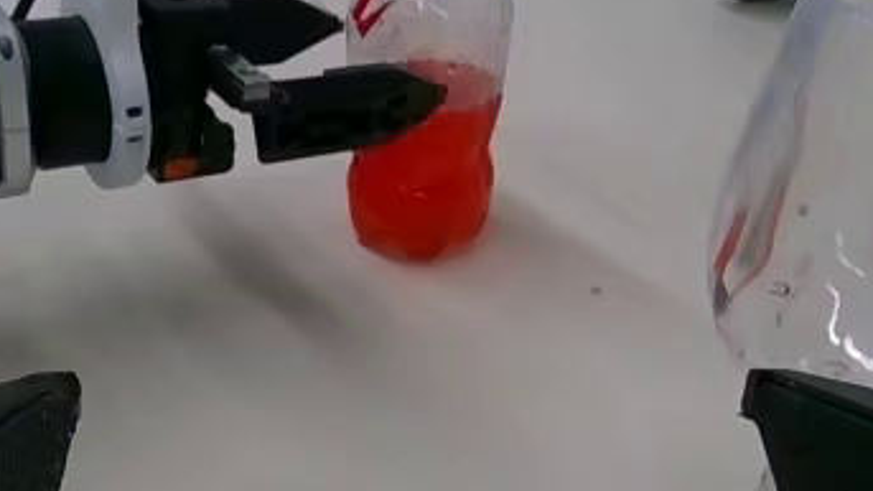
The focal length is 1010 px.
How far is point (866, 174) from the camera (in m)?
0.168
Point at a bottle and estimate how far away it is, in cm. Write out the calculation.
Pixel: (431, 13)
Edge pixels: (349, 55), (505, 55)
Span in pixels = 505 - 349 = 156 px
Physical span ~ 5.7 cm
Distance = focal length * physical span / span in pixels = 1010 * 5.7 / 156 = 36.9 cm
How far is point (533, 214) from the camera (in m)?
0.436
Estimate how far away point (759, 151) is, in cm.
18.8
